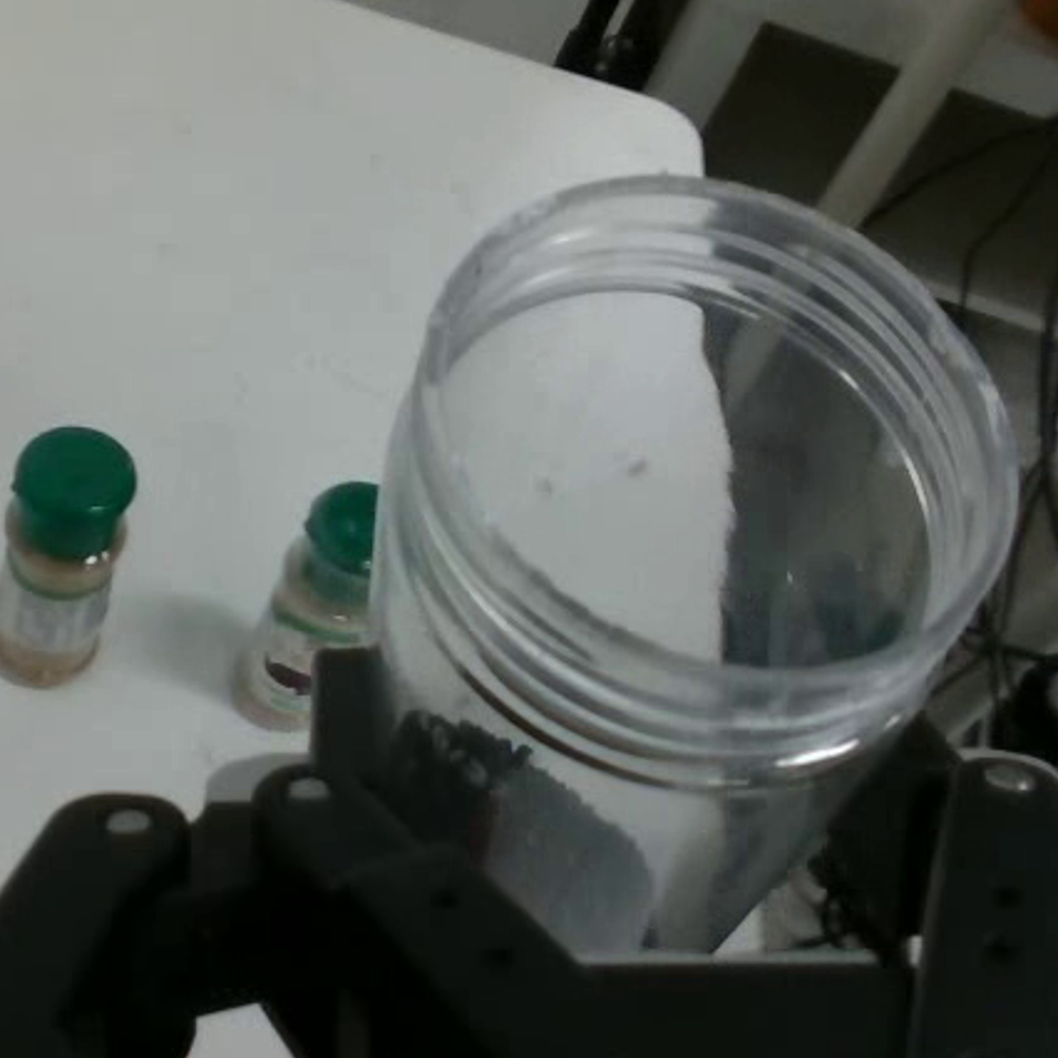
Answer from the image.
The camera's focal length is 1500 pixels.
The width of the jar at (78,470) is three centimetres.
The picture puts the jar at (78,470) at a depth of forty-five centimetres.
